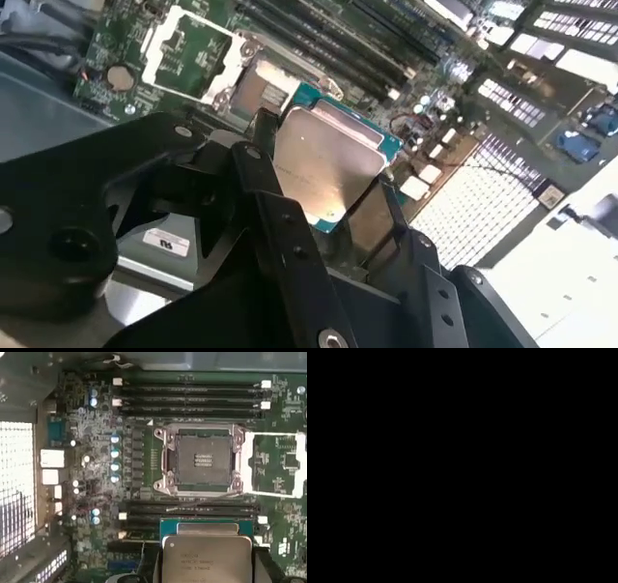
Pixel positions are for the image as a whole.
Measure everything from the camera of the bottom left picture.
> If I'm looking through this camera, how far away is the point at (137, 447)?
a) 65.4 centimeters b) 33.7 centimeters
b
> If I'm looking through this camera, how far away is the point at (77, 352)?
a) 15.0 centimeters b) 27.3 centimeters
b
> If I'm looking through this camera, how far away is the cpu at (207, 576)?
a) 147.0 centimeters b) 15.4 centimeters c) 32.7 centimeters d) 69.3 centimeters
b
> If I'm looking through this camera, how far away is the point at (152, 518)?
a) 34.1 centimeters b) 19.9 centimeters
a
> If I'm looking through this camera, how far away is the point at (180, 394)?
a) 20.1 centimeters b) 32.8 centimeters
b
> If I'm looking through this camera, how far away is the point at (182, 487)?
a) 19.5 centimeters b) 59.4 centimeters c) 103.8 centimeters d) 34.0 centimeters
d
